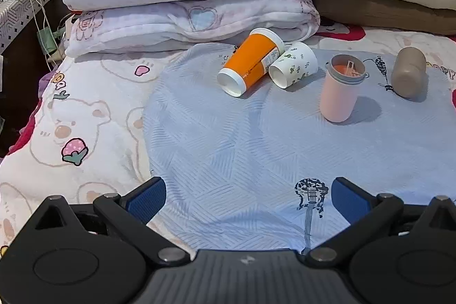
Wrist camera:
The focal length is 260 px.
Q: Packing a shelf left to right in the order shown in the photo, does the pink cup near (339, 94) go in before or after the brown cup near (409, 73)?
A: before
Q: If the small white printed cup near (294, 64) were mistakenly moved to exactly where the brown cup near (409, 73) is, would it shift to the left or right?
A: right
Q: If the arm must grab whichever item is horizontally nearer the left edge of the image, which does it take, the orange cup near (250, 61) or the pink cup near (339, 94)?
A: the orange cup
